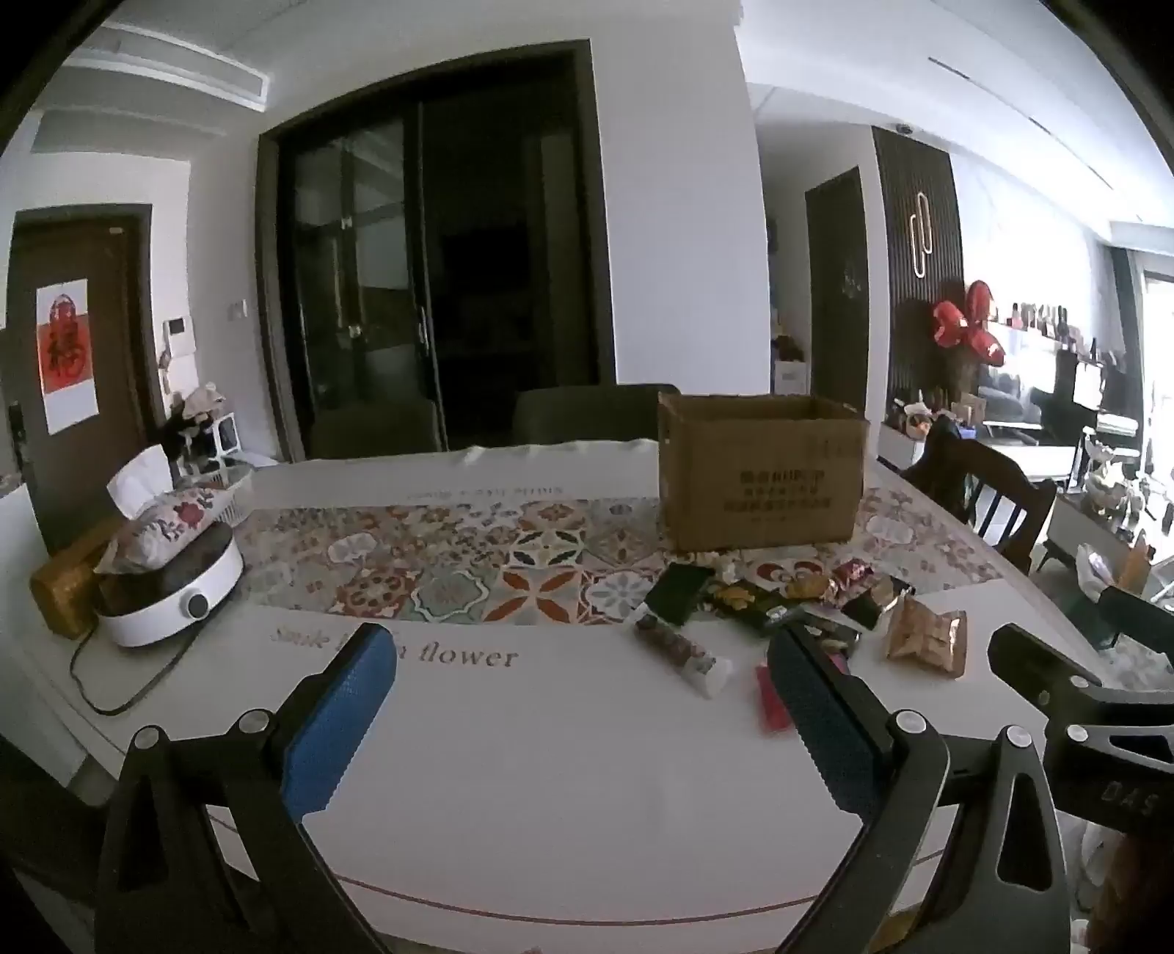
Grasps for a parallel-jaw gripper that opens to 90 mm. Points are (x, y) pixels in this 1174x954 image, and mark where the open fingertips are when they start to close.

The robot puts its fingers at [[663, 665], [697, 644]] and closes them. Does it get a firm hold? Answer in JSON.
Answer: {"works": true}

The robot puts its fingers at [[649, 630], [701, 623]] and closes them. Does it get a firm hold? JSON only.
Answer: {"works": false, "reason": "finger_hits_object"}

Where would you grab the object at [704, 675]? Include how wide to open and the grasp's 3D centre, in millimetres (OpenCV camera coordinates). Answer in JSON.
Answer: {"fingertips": [[652, 679], [707, 639]], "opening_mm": 65, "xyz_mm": [80, 128, 340]}

